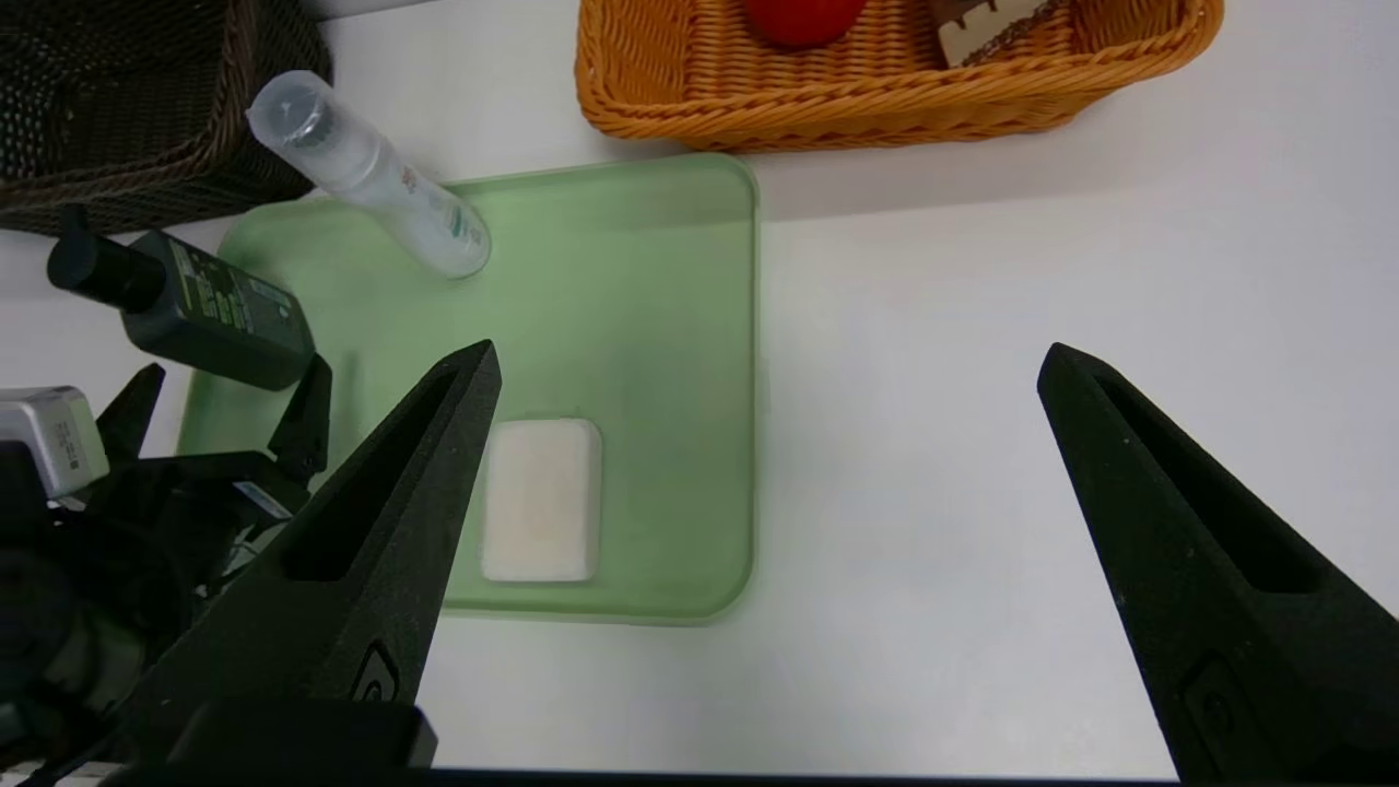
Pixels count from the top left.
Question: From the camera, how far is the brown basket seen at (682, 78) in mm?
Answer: Roughly 444 mm

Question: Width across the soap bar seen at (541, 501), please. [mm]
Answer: Roughly 62 mm

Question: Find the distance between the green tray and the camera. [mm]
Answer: Roughly 425 mm

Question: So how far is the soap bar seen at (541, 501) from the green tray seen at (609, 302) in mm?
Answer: Roughly 126 mm

